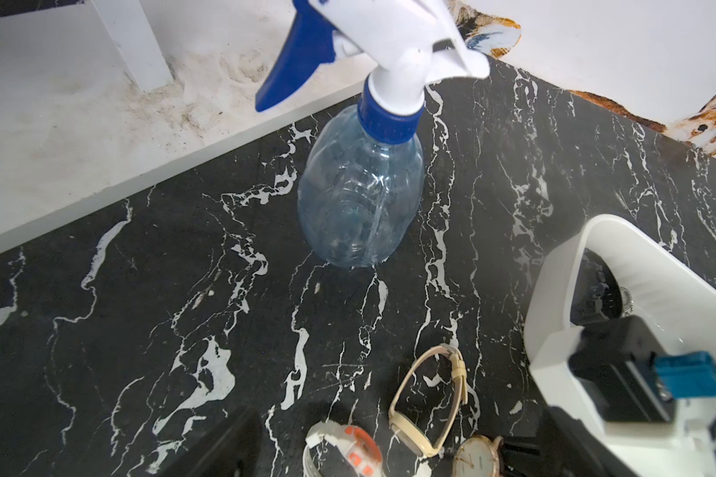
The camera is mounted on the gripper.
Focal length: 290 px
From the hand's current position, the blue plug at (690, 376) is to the right.
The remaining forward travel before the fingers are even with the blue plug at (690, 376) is 0.013m.
